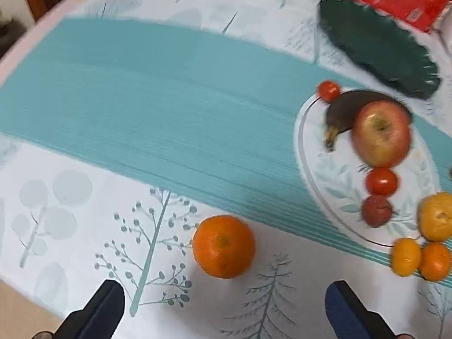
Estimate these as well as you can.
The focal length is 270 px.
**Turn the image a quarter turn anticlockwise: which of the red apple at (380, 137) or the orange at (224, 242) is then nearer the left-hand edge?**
The red apple

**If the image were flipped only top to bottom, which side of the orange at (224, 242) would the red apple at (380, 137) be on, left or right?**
Right

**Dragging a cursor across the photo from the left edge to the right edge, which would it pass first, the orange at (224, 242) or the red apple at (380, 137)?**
The orange

